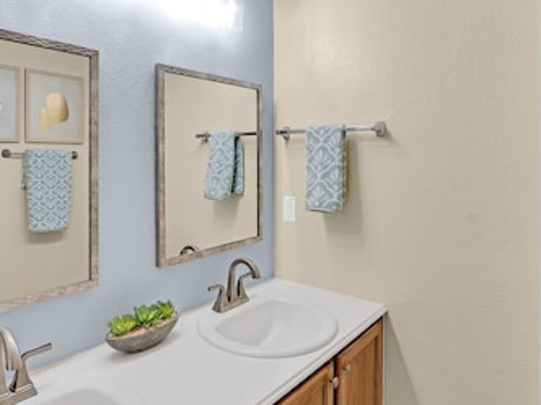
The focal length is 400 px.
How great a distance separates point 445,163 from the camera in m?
1.48

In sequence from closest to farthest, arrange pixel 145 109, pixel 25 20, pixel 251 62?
pixel 25 20 → pixel 145 109 → pixel 251 62

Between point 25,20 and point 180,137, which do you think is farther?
point 180,137

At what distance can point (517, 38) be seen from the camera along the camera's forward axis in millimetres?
1316

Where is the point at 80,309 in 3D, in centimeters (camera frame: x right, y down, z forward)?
(-58, 32, 119)

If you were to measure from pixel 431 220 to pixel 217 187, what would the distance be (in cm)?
83

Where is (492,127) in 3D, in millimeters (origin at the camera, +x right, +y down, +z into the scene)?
(751, -259, 1386)

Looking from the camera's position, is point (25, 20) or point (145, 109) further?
point (145, 109)

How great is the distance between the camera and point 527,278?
136 cm

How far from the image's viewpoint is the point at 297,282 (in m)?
1.90

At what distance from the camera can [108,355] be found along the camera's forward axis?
3.94ft

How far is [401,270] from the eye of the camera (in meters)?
1.61

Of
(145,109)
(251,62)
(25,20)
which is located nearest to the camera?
(25,20)

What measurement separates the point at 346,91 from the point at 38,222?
49.6 inches

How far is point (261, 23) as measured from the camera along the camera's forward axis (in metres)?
1.82

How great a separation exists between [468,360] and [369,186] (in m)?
0.72

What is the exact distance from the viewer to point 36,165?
108cm

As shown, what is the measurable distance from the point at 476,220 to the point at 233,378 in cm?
98

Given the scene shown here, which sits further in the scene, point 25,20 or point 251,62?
point 251,62

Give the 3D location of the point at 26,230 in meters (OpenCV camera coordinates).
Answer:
(-0.68, 0.07, 1.07)

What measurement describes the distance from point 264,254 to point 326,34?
1036 mm

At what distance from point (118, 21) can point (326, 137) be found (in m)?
0.89

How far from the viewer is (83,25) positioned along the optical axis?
1.15 metres
